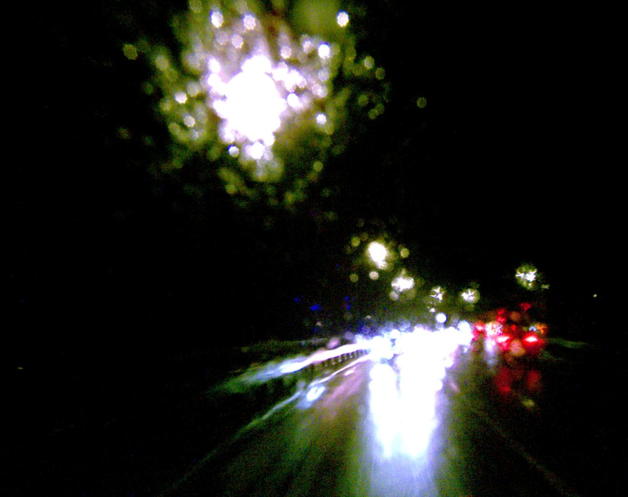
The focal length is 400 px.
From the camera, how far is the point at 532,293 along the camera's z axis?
210 ft

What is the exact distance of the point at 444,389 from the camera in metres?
9.56

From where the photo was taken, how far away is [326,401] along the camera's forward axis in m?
8.92

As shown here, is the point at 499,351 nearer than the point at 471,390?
No

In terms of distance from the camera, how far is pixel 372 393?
30.8 feet

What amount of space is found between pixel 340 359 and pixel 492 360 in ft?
23.4

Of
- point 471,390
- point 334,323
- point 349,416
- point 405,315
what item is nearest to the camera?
point 349,416

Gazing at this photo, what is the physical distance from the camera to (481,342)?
2977 centimetres

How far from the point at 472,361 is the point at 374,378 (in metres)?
6.82

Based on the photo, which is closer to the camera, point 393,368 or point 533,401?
point 533,401

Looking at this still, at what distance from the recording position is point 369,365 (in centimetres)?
1749

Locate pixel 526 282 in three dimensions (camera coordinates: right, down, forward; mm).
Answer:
(30632, 4308, 54914)

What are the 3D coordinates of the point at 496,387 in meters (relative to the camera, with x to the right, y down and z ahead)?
(4.71, 3.52, 9.50)

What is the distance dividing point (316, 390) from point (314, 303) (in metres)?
27.1

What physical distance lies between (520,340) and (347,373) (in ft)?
23.0

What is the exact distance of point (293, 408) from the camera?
8.45 meters

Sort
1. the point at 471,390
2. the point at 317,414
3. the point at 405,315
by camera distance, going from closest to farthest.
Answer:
1. the point at 317,414
2. the point at 471,390
3. the point at 405,315

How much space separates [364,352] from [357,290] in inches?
516

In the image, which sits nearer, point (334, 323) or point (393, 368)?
point (393, 368)

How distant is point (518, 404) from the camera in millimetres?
7218

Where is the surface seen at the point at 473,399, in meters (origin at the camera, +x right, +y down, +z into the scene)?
(3.46, 3.22, 8.03)

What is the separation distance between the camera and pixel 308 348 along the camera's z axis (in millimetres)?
22855

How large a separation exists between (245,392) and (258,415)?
0.51 m
